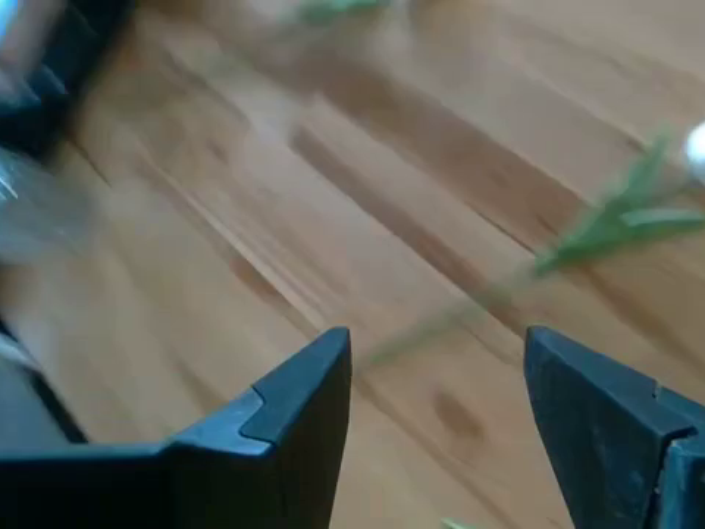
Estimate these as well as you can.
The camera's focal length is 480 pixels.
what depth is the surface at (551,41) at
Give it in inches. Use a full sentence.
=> The surface at (551,41) sits 11.1 inches from the camera.
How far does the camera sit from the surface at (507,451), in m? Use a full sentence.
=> The surface at (507,451) is at a depth of 0.280 metres.
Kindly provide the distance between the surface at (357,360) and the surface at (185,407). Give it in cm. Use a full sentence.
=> A string stretched from the surface at (357,360) to the surface at (185,407) would measure 16.2 centimetres.
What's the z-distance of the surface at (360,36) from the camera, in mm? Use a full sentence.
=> The distance from the camera to the surface at (360,36) is 345 millimetres.
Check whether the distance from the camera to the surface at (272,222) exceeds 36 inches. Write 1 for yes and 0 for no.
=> 0
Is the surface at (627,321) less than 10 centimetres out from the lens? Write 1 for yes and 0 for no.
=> 0
